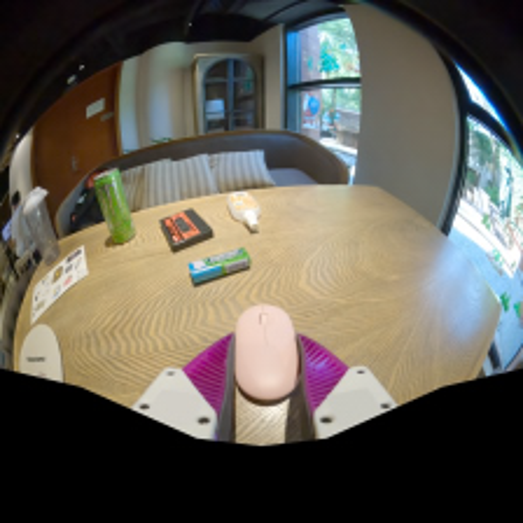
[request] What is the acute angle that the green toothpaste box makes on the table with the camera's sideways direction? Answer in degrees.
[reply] 27
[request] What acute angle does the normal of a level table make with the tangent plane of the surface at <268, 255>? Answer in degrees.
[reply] 90
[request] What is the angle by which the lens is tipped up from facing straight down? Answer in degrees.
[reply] 50
